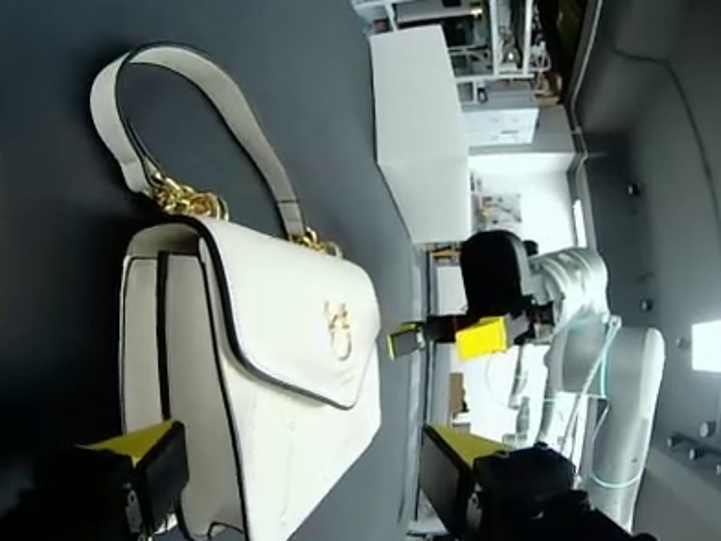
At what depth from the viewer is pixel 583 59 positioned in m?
3.87

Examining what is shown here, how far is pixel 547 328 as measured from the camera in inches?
12.61

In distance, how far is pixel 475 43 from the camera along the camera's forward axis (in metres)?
3.34

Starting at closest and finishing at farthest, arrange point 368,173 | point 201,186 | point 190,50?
point 190,50
point 201,186
point 368,173

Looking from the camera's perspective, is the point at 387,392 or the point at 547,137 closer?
the point at 387,392

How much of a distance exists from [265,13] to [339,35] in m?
0.24

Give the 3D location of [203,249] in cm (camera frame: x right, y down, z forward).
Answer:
(-5.1, -0.7, 12.0)

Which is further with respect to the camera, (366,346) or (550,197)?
(550,197)

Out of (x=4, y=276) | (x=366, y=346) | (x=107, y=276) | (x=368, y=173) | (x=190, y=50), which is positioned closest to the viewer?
(x=4, y=276)

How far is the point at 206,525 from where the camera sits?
4.56 inches

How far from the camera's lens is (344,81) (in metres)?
0.47

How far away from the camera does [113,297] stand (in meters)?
0.13

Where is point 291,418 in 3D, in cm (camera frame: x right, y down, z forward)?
(-2.7, 6.1, 15.1)

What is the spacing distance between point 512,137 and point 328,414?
538.7cm

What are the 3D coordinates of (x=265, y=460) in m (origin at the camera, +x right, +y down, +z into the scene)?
(-0.033, 0.069, 0.126)

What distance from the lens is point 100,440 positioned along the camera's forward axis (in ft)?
0.37

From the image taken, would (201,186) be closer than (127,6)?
No

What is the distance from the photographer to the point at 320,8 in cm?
40.4

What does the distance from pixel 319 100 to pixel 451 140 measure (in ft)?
0.92

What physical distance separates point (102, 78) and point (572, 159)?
645.9 centimetres

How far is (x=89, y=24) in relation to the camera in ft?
0.36

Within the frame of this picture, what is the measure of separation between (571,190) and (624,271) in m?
1.52

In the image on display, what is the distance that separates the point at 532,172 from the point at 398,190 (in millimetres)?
5824
